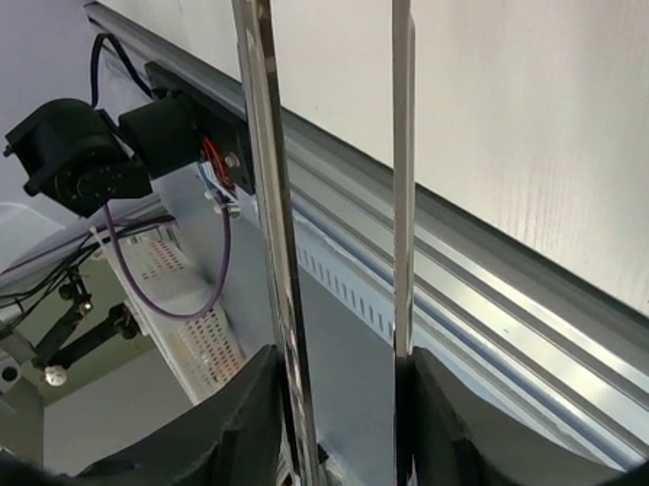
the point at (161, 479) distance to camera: 6.3 centimetres
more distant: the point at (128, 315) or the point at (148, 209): the point at (128, 315)
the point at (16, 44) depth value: 71.2 centimetres
